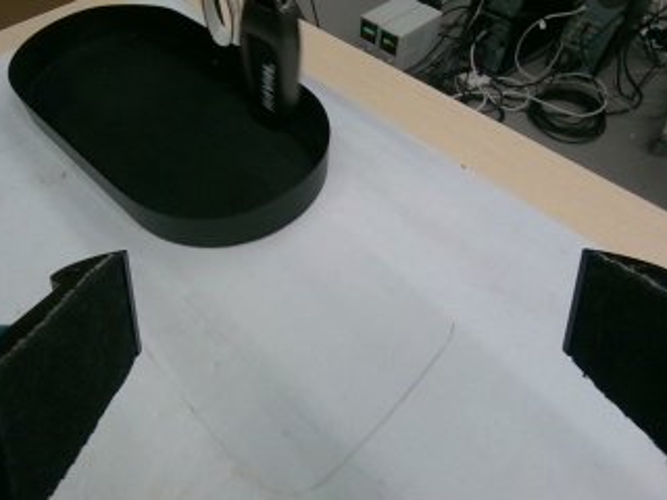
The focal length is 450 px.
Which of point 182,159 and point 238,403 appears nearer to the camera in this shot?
point 238,403

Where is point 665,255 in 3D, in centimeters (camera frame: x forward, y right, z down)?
(31.4, 21.9, 0.3)

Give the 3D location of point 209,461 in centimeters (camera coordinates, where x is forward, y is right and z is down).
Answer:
(21.1, -5.9, 10.1)

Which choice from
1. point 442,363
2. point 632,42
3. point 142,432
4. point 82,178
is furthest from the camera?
point 632,42

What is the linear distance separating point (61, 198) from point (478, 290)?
28.2 cm

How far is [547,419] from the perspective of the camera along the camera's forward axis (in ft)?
0.760

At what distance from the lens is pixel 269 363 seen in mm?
241

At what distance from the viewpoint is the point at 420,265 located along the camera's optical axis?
0.282m

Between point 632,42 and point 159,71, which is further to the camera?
point 632,42

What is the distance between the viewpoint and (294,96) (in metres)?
0.318

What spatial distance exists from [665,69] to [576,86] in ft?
1.183

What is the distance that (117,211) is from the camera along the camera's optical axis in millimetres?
297

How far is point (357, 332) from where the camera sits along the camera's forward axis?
0.833ft

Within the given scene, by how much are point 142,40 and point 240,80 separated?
0.122m

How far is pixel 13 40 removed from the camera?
446mm

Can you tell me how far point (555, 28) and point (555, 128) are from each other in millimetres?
328

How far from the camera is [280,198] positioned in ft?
0.883

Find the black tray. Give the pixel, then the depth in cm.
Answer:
(174,126), 34.6 cm
